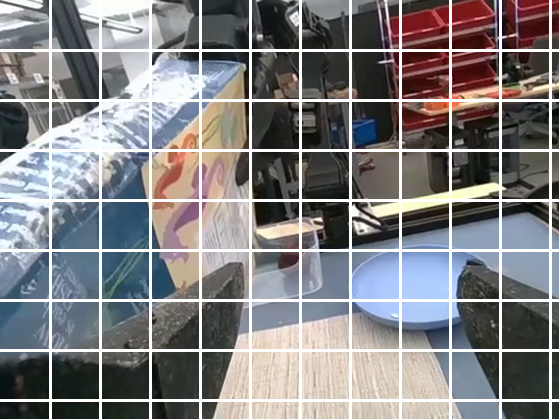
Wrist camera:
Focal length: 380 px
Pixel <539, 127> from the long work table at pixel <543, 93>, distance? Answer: 1.12 metres
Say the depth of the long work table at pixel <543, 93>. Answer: 2.58 metres
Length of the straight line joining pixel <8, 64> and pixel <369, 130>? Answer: 3.46 metres
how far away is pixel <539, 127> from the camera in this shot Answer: 3.49 metres
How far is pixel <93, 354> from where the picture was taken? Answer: 0.06 metres
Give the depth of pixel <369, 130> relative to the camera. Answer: 3.77 metres
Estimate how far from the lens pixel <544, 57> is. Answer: 3.12 metres
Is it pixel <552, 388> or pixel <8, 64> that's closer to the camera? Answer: pixel <552, 388>
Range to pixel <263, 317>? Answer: 0.57 metres
